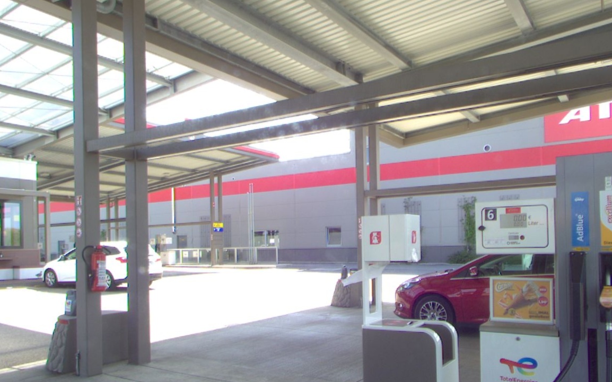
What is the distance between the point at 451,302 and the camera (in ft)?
26.8

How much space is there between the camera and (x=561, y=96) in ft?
13.1

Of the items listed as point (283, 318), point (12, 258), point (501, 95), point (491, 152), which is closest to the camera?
point (501, 95)

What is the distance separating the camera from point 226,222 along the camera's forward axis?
40.0 meters

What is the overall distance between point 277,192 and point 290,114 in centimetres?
3337

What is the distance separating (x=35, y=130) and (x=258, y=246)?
22.3m

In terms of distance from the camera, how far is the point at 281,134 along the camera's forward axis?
207 inches

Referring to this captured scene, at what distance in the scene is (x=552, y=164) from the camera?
2806cm

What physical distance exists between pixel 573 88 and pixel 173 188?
41381mm

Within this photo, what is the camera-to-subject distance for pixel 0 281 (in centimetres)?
1762

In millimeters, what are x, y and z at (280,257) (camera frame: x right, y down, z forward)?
(-1823, 4578, 37059)

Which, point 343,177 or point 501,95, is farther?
point 343,177

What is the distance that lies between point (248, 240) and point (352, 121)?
3454 centimetres

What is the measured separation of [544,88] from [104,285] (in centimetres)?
471

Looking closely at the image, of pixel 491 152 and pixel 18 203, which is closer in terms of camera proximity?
pixel 18 203

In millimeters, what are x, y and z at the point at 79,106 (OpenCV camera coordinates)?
(-2544, -909, 5926)

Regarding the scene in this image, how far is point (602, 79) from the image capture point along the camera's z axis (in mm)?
3790

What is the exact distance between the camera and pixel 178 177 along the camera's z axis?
33621mm

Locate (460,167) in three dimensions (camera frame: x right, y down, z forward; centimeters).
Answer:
(900, -128, 3071)

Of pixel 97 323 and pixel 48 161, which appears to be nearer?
pixel 97 323

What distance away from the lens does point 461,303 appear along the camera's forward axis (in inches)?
315

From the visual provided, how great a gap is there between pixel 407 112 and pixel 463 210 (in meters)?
27.2

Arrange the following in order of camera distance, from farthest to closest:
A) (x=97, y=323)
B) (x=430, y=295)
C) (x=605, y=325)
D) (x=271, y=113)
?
(x=430, y=295) → (x=97, y=323) → (x=271, y=113) → (x=605, y=325)
